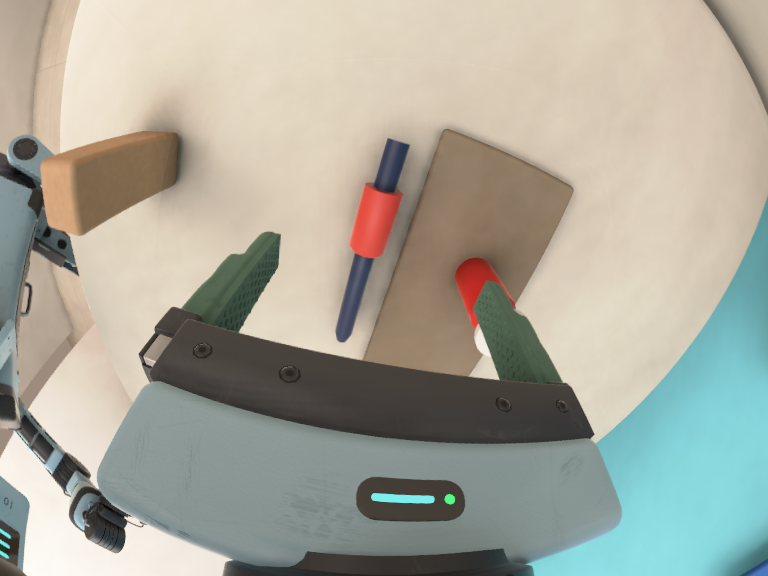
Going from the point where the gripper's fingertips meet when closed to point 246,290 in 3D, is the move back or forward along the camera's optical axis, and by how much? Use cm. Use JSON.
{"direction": "back", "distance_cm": 4.7}

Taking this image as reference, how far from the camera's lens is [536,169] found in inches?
7.97

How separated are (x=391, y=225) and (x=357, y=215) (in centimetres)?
2.5

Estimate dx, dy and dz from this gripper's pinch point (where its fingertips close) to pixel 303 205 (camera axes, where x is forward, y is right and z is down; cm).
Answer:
(7.6, -6.6, -6.0)

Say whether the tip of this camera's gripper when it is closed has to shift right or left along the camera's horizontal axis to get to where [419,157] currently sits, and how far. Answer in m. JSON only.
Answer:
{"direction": "right", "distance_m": 0.028}

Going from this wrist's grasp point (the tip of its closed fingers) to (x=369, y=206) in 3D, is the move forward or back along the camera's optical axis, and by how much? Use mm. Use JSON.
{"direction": "forward", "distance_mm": 39}

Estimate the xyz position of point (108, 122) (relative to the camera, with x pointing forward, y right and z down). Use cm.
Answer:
(16.5, -27.6, -16.6)

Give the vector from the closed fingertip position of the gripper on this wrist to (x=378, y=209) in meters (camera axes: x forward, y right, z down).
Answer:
(0.038, -0.003, -0.045)

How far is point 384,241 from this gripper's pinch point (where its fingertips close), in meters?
0.06

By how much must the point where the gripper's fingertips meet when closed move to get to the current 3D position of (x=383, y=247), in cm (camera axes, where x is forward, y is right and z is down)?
(5.9, 0.0, -2.2)

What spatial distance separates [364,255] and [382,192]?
0.05 metres

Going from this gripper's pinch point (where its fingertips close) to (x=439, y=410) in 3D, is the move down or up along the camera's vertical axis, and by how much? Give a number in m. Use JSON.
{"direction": "down", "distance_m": 0.034}

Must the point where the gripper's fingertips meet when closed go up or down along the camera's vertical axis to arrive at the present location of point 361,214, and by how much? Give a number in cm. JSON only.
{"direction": "up", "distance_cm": 4.3}

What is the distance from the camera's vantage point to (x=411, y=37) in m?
0.16

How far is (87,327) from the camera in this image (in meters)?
1.29

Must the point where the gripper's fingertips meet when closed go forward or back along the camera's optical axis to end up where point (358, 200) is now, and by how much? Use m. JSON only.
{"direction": "forward", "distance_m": 0.074}

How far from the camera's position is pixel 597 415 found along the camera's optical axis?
1.428 feet

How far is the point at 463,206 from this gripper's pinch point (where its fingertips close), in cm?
11.0

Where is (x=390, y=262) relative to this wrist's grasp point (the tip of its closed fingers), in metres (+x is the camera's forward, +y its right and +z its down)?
(0.105, 0.006, -0.015)

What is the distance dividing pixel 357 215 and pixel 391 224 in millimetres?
25
